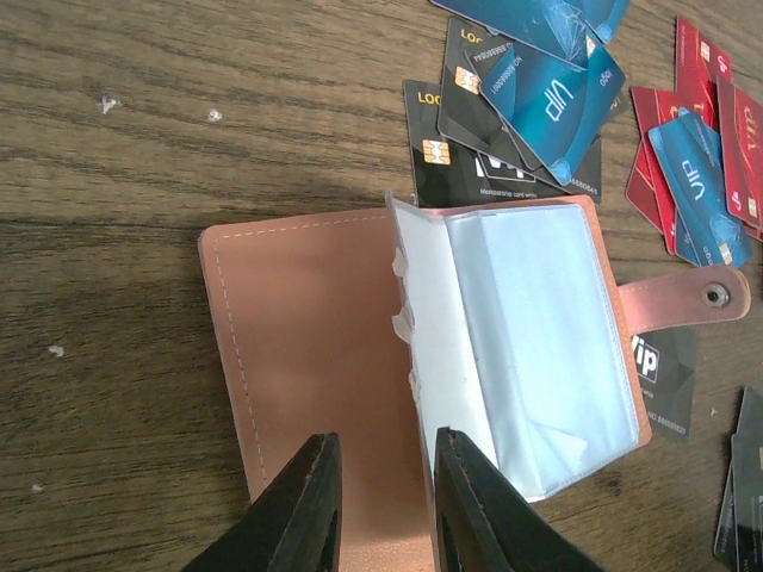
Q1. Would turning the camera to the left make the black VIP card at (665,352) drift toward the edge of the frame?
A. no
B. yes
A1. B

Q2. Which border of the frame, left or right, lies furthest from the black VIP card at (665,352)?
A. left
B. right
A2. A

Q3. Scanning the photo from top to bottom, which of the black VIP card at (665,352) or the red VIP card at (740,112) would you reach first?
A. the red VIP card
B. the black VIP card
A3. A

